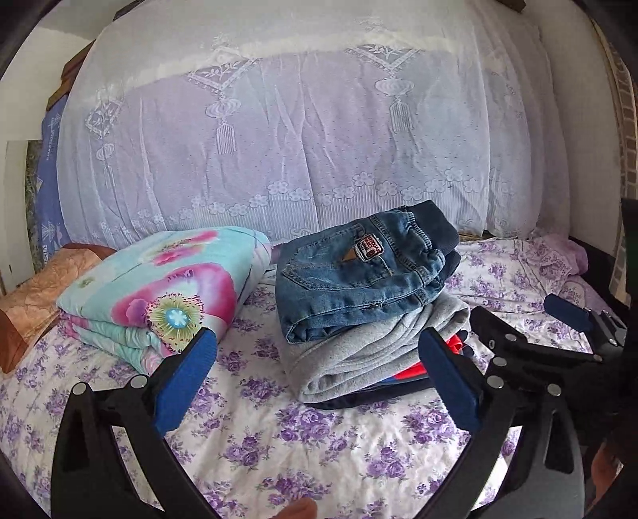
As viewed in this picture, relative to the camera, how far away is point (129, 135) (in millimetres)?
507

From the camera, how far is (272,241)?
0.67 metres

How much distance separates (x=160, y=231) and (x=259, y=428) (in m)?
0.65

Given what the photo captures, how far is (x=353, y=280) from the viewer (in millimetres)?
281

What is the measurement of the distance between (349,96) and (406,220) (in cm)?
41.4

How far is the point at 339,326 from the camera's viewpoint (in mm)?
255

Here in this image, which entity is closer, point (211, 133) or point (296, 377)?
point (296, 377)

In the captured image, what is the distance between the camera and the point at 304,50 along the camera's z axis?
1.536 ft

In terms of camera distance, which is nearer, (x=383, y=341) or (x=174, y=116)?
(x=383, y=341)

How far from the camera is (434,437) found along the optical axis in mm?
214

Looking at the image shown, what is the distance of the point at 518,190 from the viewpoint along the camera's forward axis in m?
0.50

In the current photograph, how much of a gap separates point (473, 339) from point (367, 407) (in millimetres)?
259

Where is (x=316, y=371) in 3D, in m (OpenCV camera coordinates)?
(0.000, 0.111, 0.230)

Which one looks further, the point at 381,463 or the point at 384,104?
the point at 384,104

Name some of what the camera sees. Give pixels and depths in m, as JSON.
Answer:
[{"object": "bed", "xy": [319, 447], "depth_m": 0.224}, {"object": "floral quilt", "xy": [160, 287], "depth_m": 0.336}]

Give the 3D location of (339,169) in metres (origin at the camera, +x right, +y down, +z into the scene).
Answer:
(0.055, -0.226, 0.573)

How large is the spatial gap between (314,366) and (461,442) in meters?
0.22

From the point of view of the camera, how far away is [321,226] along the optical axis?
0.64m
